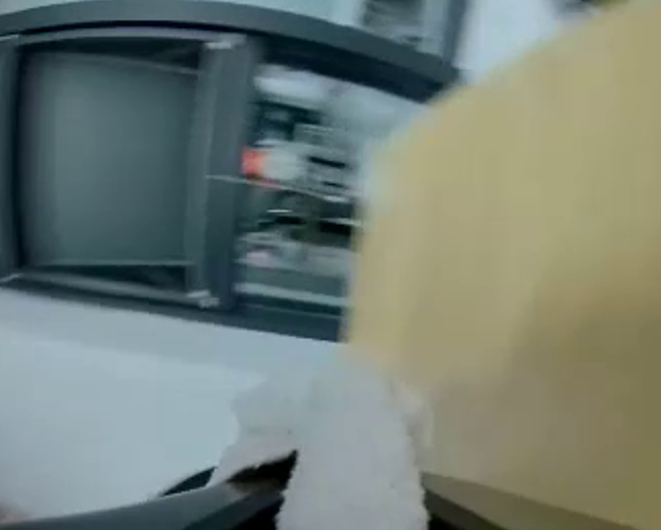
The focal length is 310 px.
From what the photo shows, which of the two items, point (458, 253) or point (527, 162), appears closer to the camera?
point (527, 162)

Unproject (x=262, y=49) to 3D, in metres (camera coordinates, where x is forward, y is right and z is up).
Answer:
(0.829, -0.200, 0.632)

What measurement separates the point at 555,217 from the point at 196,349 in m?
0.881

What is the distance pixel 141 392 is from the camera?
75.0cm

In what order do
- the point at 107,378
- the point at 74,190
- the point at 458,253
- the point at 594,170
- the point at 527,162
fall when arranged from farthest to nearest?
1. the point at 74,190
2. the point at 107,378
3. the point at 458,253
4. the point at 527,162
5. the point at 594,170

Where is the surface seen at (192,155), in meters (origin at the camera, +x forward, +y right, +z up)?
(1.100, -0.508, 0.414)

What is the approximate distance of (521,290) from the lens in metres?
0.163

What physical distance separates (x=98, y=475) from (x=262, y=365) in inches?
31.88

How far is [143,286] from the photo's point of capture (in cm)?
97.9

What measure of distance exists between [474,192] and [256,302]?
100.6 cm

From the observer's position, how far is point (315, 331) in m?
1.016

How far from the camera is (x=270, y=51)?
0.886m

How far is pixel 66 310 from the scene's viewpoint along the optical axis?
85.3 cm

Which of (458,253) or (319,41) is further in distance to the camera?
(319,41)

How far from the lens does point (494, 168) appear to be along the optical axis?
19.5 cm

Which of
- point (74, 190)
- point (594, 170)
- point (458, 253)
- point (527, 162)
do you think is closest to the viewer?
point (594, 170)

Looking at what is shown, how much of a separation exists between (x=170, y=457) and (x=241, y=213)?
811 millimetres

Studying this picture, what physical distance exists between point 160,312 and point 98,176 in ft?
1.911

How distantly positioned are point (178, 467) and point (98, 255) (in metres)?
0.853

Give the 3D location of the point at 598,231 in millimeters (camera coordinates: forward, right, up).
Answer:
(118, 125, 20)

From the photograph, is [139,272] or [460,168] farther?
[139,272]

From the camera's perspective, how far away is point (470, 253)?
0.702ft

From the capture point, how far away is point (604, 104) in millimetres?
115
